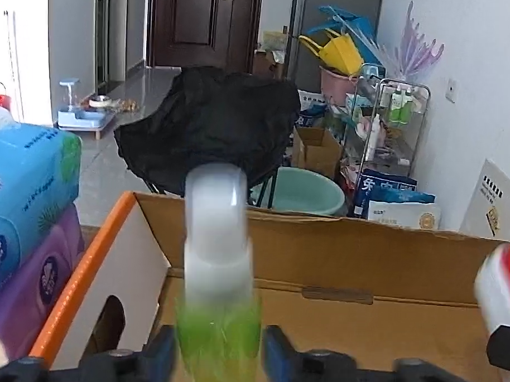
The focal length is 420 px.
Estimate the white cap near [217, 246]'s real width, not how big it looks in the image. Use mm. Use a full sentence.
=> From the image, the width of the white cap near [217, 246] is estimated at 17 millimetres.
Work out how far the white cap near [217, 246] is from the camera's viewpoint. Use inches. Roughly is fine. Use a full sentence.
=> The white cap near [217, 246] sits 5 inches from the camera.
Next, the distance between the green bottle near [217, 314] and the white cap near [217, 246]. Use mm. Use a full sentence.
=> From the green bottle near [217, 314] to the white cap near [217, 246] it is 24 millimetres.
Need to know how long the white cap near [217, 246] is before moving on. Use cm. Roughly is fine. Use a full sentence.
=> Judging from the image, the white cap near [217, 246] is about 4 centimetres long.
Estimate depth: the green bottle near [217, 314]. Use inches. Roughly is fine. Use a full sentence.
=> The green bottle near [217, 314] appears at a camera distance of 5 inches.
